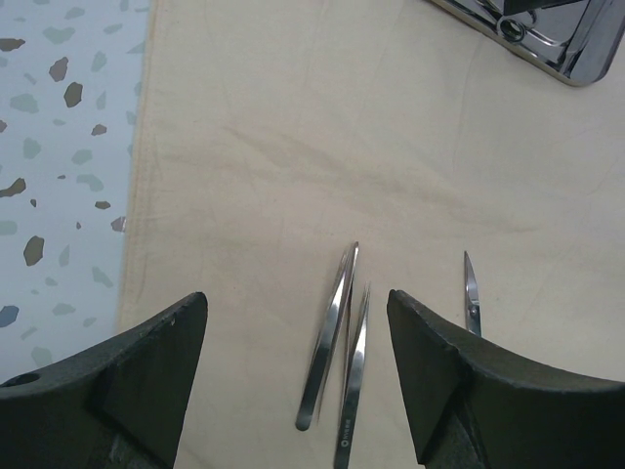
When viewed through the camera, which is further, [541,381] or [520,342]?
[520,342]

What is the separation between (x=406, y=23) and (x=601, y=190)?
0.742 ft

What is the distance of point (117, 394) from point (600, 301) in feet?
1.19

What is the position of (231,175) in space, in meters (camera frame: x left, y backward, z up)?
(0.065, -0.285, 0.047)

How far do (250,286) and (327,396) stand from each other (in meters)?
0.09

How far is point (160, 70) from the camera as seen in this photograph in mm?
292

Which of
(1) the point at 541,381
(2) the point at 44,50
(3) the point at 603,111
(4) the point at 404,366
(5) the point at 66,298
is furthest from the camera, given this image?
(3) the point at 603,111

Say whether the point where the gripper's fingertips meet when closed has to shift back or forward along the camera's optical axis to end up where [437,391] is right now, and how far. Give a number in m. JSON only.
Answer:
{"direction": "back", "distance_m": 0.055}

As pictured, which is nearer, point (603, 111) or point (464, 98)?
point (464, 98)

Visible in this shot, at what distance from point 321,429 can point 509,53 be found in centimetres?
35.7

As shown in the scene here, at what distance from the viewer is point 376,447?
266mm

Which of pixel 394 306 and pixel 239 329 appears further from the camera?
pixel 239 329

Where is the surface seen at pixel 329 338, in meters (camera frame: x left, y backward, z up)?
(-0.008, -0.271, -0.072)

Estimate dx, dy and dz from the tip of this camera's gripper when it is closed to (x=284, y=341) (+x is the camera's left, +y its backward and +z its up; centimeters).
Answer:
(1.6, -12.1, -4.9)

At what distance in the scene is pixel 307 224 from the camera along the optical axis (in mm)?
287

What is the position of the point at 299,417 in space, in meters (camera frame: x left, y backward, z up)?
(0.013, -0.261, -0.124)

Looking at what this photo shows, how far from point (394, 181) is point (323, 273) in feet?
0.31

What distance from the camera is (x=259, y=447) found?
0.26 meters

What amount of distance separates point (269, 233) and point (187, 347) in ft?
0.54

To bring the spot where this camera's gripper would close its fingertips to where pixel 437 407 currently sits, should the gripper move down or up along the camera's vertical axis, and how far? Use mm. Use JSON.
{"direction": "down", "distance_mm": 17}

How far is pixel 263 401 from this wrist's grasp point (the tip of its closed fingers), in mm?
146

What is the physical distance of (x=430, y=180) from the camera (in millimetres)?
309

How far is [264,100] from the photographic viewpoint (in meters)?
0.30

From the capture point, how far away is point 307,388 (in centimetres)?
26.5

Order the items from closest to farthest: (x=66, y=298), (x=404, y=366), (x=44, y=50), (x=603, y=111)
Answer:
(x=404, y=366) → (x=66, y=298) → (x=44, y=50) → (x=603, y=111)

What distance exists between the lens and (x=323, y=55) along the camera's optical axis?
0.32 m

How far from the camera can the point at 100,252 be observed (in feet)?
0.87
